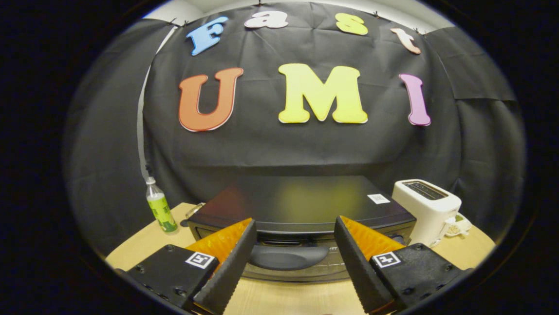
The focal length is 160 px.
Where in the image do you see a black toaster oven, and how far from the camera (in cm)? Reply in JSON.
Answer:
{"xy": [299, 203], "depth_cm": 23.6}

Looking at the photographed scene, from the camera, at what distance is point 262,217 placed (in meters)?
0.197

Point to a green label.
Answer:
(160, 208)

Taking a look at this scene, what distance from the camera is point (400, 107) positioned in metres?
0.504

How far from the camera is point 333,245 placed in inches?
6.10

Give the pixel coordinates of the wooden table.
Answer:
(291, 301)

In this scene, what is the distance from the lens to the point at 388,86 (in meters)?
0.514

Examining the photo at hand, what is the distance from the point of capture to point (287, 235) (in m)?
0.161

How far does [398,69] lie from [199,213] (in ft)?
3.131

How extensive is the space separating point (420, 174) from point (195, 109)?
106.9 centimetres

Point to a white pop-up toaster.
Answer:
[430,208]

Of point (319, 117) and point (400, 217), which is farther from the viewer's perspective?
point (319, 117)

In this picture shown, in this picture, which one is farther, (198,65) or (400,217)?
(198,65)

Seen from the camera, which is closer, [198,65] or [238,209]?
[238,209]

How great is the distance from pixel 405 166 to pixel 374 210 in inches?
20.75

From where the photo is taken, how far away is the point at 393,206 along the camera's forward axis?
185mm

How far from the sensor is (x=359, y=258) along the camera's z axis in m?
0.066

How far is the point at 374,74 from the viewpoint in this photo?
52.5cm

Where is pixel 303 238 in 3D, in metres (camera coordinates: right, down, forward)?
(0.025, 0.105, 0.159)

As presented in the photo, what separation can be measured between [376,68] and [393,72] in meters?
0.097

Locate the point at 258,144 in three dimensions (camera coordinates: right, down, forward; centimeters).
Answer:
(-7.7, -5.6, 57.3)
